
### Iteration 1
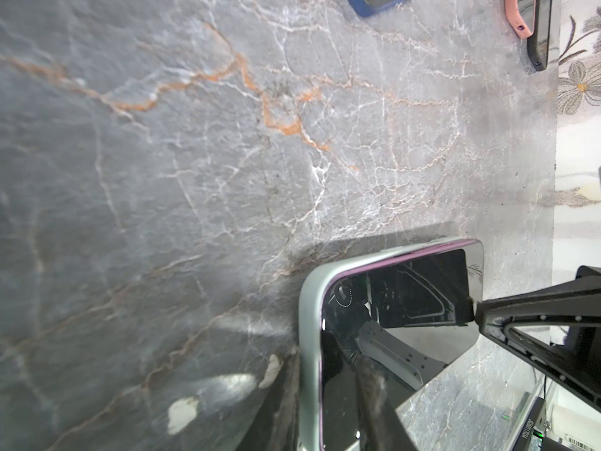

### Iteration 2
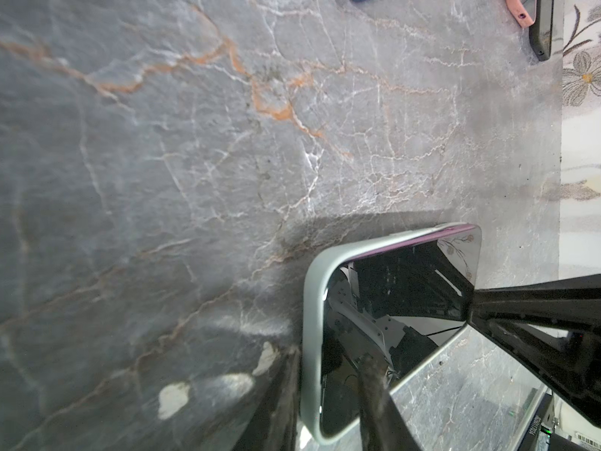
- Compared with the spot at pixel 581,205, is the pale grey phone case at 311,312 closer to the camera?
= Yep.
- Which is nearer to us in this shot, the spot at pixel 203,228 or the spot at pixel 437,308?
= spot at pixel 203,228
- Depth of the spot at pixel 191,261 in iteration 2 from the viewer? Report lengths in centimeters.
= 7.9
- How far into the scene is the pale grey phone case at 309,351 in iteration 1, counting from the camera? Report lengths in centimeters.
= 9.2
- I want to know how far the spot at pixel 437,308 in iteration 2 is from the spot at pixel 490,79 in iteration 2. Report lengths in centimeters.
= 20.7
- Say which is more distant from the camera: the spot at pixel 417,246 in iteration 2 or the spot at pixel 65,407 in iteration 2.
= spot at pixel 417,246 in iteration 2
